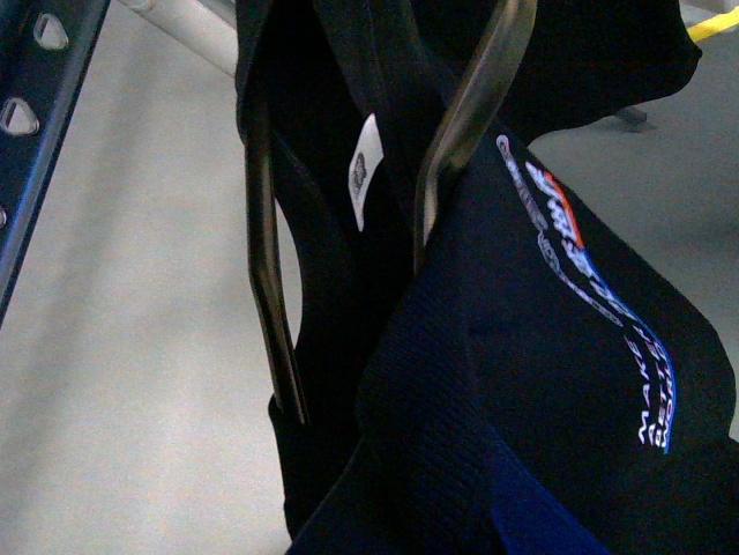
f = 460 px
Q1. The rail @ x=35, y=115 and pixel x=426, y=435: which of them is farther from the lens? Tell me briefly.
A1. Probably the rail @ x=35, y=115.

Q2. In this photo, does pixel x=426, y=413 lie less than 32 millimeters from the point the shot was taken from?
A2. no

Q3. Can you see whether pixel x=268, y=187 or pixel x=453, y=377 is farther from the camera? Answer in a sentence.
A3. Pixel x=268, y=187 is deeper.

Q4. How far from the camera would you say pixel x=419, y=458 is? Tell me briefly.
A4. Somewhere near 63 millimeters.

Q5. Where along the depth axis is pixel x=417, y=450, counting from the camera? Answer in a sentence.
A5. It's 63 millimeters away.

